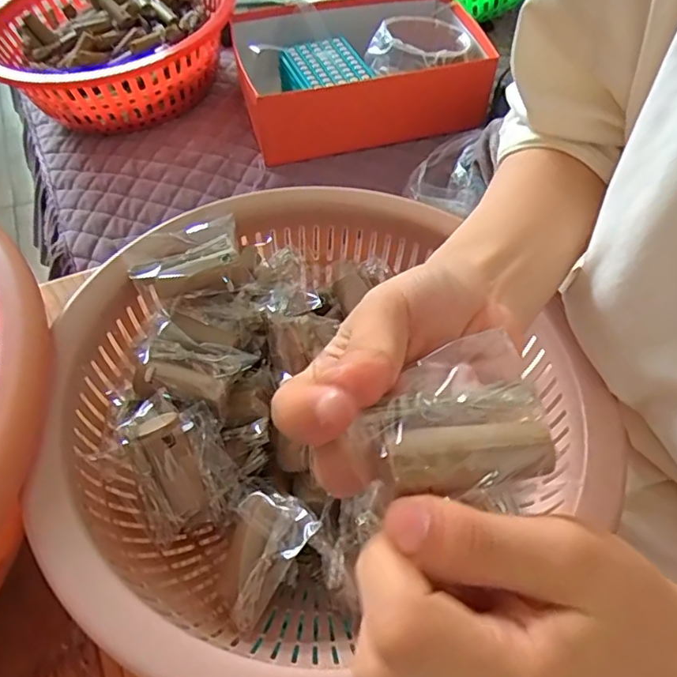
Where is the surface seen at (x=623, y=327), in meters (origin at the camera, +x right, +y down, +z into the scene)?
(0.131, -0.006, 0.260)

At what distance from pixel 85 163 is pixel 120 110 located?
0.084 metres

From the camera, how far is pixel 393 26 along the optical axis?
694mm

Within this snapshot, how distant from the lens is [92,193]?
667 millimetres

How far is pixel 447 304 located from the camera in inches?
8.23

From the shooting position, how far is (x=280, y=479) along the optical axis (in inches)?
12.92

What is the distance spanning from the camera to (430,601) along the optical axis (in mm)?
139

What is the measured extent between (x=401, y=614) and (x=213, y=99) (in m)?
0.764

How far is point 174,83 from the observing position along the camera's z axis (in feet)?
2.218

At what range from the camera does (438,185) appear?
2.106 feet

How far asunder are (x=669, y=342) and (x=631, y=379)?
3.2 cm

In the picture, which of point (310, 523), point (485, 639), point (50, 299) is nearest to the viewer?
point (485, 639)

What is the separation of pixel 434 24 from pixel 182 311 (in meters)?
0.600

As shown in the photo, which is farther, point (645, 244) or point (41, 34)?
point (41, 34)

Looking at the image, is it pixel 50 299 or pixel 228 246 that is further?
pixel 50 299

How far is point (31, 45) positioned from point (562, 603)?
0.839 meters

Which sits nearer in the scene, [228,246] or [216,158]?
[228,246]

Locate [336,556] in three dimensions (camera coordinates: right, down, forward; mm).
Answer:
(-1, 110, 295)

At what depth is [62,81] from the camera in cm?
60.3

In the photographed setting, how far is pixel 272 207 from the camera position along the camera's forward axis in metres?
0.366

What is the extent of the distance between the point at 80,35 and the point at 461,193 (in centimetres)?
53.9

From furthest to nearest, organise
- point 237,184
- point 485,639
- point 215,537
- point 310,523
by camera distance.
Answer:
point 237,184 > point 215,537 > point 310,523 > point 485,639

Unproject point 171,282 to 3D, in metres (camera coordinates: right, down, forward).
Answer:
(-0.097, -0.033, 0.322)
